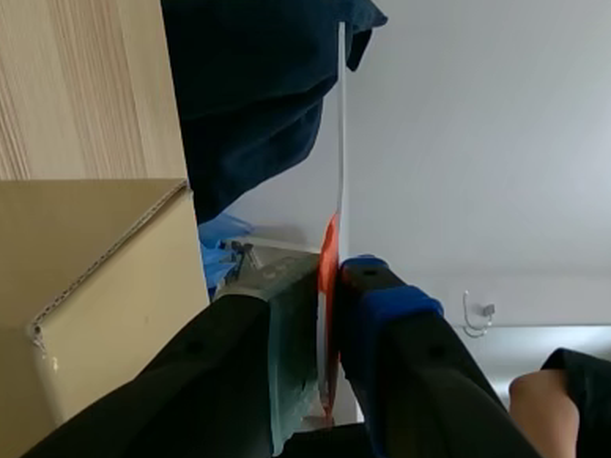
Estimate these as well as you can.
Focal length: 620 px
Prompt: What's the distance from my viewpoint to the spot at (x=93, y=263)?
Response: approx. 6.4 in

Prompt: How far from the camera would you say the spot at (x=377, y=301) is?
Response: approx. 4.1 in

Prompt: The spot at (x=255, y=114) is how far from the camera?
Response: approx. 22.8 in

